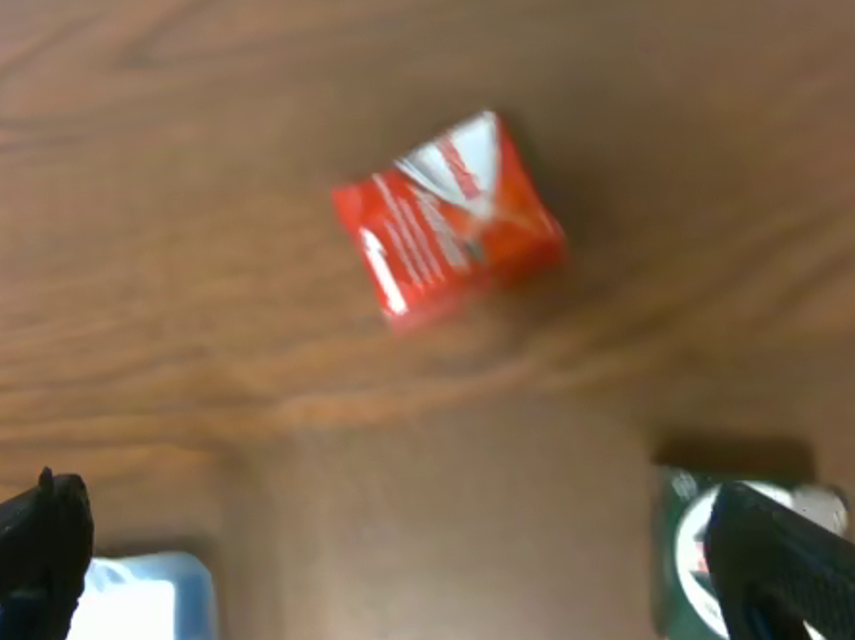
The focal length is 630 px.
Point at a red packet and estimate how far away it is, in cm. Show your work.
Location: (452, 227)
Opposite edges: (367, 263), (530, 181)
Apparent span = sqrt((530 - 367)^2 + (263 - 181)^2) = 182 px
Real span: about 7.9 cm
Distance = focal length * real span / apparent span = 630 * 7.9 / 182 = 27.3 cm
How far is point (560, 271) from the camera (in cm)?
29.0
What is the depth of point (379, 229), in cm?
27.4
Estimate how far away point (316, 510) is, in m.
0.28
